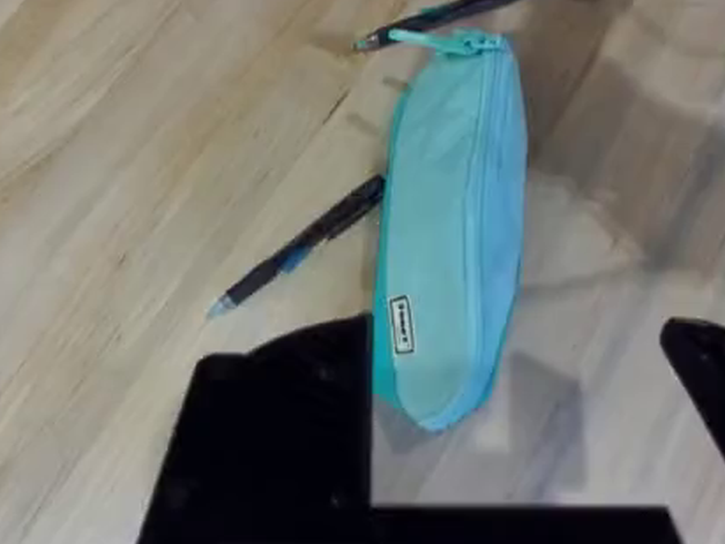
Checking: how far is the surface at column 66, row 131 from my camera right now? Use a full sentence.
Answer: The camera sees the surface at column 66, row 131 at a depth of 439 mm.
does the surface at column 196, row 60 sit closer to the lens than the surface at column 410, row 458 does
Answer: no
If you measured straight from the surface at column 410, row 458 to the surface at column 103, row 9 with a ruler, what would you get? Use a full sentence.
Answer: The Euclidean distance from the surface at column 410, row 458 to the surface at column 103, row 9 measures 375 mm.
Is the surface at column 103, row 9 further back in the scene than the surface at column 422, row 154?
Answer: yes
